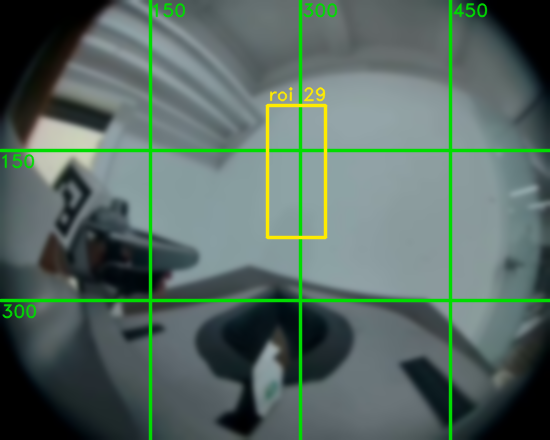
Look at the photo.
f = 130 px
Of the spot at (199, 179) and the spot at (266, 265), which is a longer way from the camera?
spot at (199, 179)

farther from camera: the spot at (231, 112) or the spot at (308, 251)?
spot at (231, 112)

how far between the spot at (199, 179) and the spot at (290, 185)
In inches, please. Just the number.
36

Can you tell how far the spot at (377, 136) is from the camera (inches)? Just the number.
26

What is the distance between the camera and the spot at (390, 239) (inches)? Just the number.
24

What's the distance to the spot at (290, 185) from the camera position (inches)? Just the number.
36

